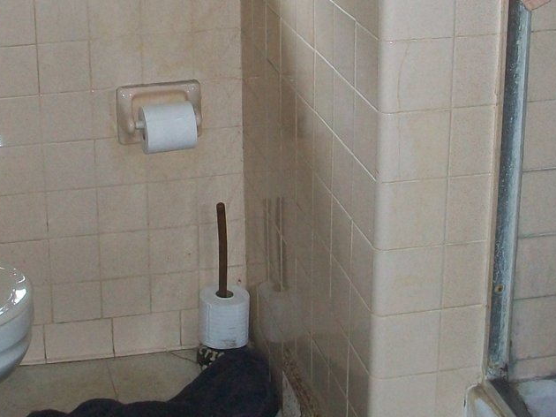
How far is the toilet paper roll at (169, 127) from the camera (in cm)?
273.3
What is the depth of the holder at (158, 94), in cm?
275.5
